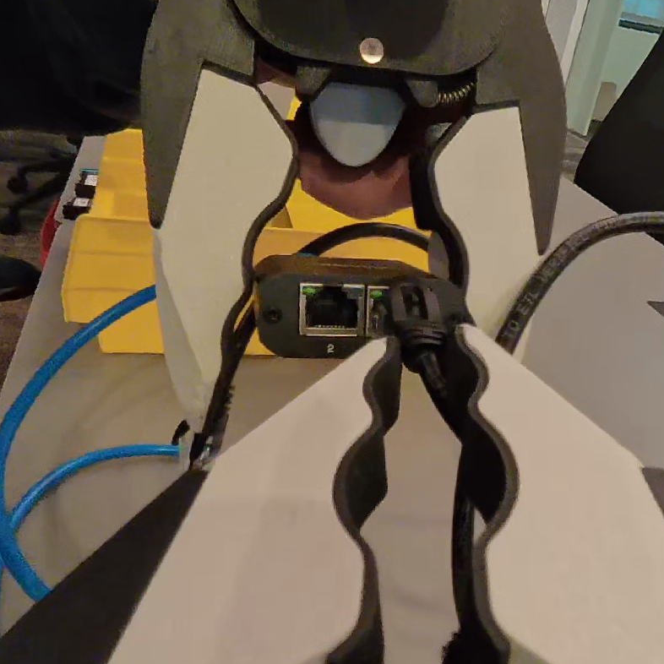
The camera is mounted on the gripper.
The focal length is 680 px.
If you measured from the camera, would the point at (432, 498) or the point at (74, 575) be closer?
The point at (74, 575).
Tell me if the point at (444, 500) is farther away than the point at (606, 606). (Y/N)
Y.
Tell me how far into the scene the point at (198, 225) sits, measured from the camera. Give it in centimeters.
18.3 centimeters.
